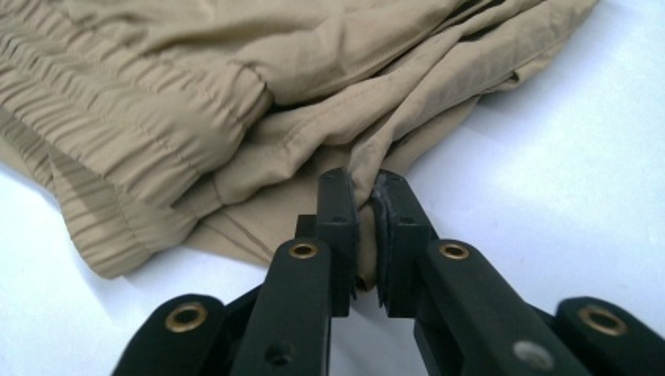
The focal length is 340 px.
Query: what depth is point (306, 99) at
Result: Roughly 121 mm.
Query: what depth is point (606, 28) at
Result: Roughly 164 mm.
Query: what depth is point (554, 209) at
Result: Roughly 118 mm.
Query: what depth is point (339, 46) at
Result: Roughly 117 mm.
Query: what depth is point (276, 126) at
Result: Roughly 114 mm.
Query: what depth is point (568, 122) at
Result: Roughly 137 mm.
